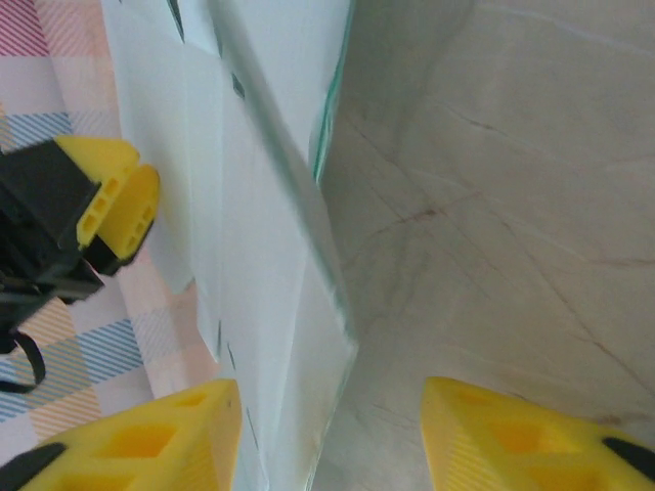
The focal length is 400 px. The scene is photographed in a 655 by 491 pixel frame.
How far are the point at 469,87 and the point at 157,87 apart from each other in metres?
0.206

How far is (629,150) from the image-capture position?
6.1 centimetres

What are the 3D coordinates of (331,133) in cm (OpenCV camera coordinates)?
(0.2, -3.3, 11.7)

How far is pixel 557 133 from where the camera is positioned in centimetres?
6.9

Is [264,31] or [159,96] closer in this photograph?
[264,31]

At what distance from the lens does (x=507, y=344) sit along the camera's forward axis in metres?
0.088

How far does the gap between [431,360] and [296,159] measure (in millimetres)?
74

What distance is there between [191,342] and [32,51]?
0.593 meters

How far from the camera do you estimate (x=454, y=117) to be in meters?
0.084

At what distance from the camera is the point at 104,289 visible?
0.661 meters

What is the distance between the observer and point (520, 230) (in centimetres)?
7.9

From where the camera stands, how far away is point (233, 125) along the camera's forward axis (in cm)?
16.2

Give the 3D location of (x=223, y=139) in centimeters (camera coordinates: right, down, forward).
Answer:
(-4.3, -4.6, 17.3)

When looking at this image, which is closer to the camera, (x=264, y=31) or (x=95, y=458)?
(x=95, y=458)

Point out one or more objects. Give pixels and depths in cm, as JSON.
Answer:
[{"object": "card", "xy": [276, 257], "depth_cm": 15.8}]

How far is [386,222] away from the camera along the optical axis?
0.357ft

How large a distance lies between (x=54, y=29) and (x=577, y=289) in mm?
610

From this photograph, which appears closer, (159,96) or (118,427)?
(118,427)
